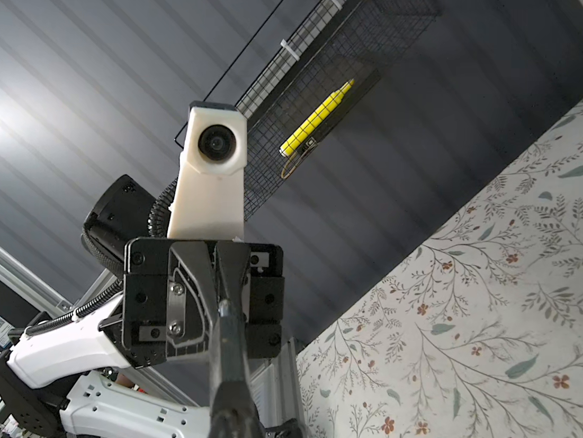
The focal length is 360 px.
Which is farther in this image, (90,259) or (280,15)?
(90,259)

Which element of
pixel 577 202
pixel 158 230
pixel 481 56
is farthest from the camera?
pixel 481 56

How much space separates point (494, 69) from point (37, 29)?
0.753 m

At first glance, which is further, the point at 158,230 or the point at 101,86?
the point at 101,86

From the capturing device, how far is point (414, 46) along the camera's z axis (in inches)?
24.53

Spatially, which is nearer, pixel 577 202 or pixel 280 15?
pixel 577 202

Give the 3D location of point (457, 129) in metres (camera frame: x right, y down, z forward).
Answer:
(0.277, -0.141, 0.668)

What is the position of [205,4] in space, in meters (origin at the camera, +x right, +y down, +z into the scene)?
(-0.139, -0.317, 0.565)

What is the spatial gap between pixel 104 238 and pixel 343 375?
0.436 meters

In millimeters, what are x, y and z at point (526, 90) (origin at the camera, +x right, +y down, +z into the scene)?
(377, -195, 660)

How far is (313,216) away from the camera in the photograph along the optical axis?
27.06 inches

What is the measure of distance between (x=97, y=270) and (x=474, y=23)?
781 millimetres

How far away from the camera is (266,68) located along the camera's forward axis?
58.3 centimetres

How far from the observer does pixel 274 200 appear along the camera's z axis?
67.2 cm

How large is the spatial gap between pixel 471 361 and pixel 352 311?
0.830ft

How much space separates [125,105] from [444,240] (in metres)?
0.575

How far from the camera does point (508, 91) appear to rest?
0.658 metres

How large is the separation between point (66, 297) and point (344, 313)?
0.570 meters

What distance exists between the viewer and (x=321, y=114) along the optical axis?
48.3 cm

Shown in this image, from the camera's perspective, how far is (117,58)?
0.572 metres

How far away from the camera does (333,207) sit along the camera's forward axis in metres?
0.685

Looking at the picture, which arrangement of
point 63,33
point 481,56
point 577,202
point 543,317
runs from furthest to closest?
point 481,56 → point 63,33 → point 577,202 → point 543,317

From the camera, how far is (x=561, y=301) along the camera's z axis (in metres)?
0.414
